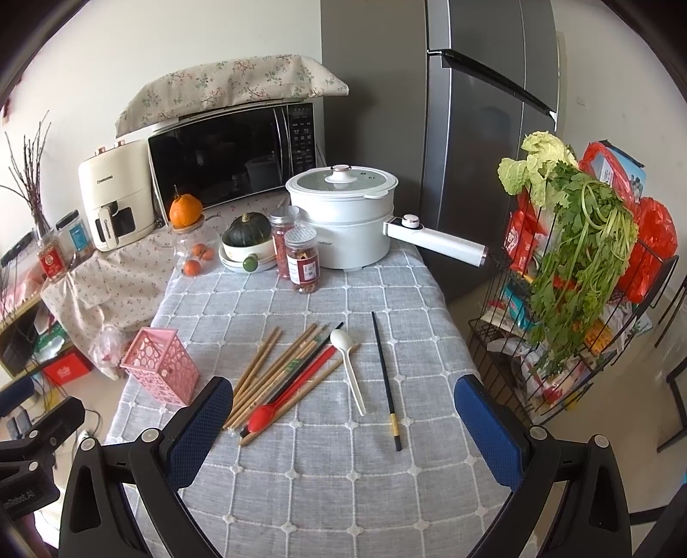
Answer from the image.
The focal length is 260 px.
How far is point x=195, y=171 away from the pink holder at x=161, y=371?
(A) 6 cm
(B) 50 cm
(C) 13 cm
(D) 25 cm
(B) 50 cm
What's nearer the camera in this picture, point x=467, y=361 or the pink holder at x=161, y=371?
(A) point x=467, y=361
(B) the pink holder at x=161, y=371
(B) the pink holder at x=161, y=371
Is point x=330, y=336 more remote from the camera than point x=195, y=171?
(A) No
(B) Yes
(A) No
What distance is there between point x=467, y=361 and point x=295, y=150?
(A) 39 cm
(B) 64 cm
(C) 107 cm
(B) 64 cm
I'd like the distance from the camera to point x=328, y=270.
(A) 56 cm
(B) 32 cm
(A) 56 cm
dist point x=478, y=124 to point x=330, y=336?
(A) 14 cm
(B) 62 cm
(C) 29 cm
(B) 62 cm
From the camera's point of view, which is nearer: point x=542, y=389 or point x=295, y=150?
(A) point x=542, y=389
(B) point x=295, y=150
(A) point x=542, y=389
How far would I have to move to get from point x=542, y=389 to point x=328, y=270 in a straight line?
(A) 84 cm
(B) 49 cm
(B) 49 cm
